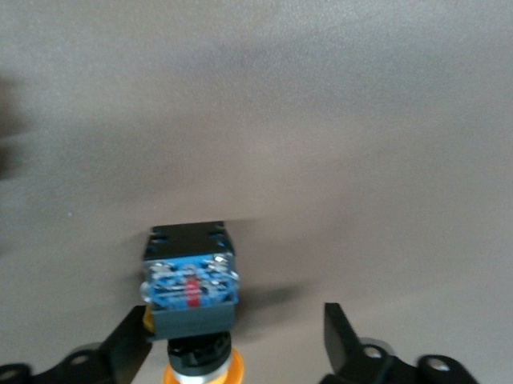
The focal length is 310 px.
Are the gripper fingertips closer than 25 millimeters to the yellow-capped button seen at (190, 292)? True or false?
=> False.
